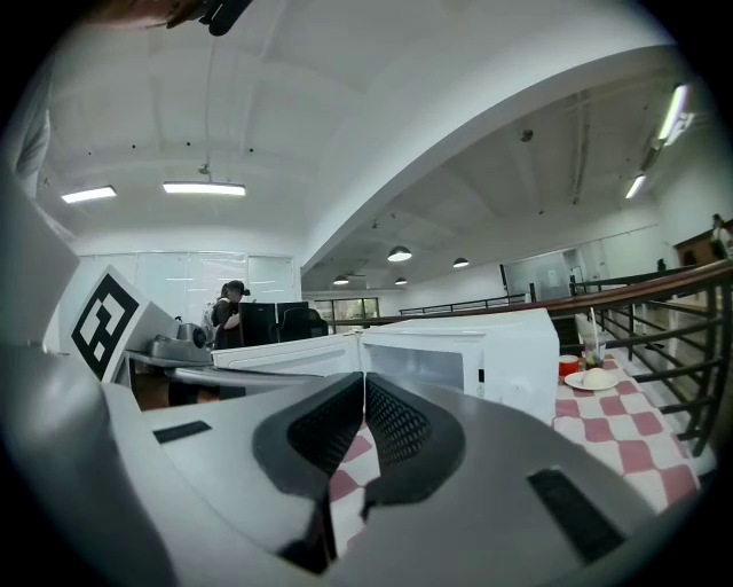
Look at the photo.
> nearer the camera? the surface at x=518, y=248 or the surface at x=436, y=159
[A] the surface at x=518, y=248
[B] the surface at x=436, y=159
[B]
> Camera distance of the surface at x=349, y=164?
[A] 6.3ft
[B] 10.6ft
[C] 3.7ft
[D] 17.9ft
[A]
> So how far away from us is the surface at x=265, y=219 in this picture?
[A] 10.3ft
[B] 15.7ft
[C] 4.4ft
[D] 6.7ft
[A]
